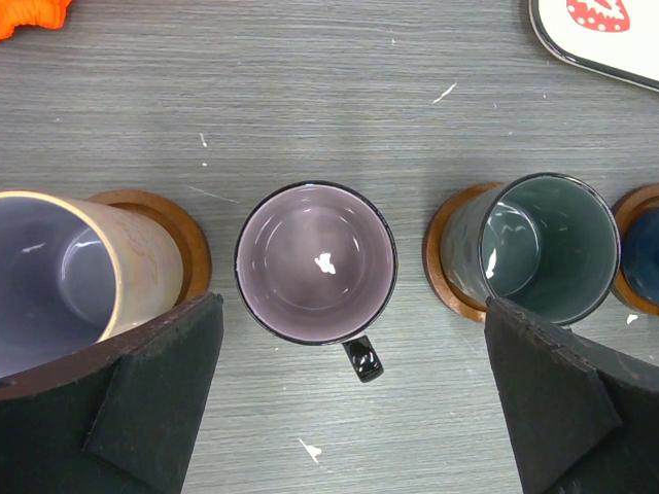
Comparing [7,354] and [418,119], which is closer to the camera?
[7,354]

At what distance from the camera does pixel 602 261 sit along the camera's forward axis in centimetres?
26.2

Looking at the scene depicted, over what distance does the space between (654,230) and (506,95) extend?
0.496 feet

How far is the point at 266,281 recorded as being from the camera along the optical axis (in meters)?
0.321

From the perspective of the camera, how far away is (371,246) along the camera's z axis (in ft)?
1.057

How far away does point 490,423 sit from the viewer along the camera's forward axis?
0.342 m

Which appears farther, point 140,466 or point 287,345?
point 287,345

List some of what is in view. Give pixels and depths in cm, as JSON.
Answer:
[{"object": "dark grey-green cup", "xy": [543, 247], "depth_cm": 33.3}, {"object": "cream cup", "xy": [27, 278], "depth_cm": 27.5}, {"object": "lilac-grey cup", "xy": [315, 262], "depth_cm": 32.9}, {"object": "coaster", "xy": [166, 221], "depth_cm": 31.7}]

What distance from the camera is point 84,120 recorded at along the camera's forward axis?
0.326 metres

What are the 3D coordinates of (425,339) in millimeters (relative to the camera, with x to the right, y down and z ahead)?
(75, 71, 340)

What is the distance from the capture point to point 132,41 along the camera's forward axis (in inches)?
12.90

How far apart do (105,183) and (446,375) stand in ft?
0.950

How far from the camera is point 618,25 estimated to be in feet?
1.135

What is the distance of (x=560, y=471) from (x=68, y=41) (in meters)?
0.383

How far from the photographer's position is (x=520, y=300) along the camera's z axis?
0.326 meters

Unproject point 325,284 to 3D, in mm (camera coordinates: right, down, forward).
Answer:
(-2, 28, 330)

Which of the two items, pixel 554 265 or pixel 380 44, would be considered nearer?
pixel 554 265
